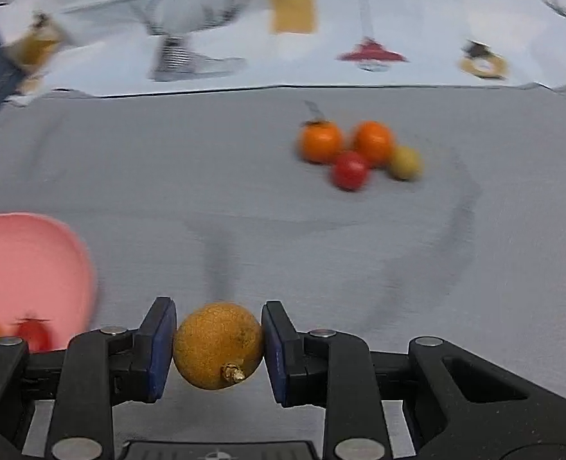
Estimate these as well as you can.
Find the depth of point (349, 178). No need to be exact. Tell me briefly. Answer: Estimated at 39 cm.
Is the camera closer to point (6, 20) than to point (224, 379)? Yes or no? Answer: No
Between point (90, 173) and point (442, 412), which is at greater depth? Tell me briefly. Answer: Point (90, 173) lies farther out.
Does point (157, 65) sit beyond the 91 cm mark from the camera? Yes or no? Answer: No
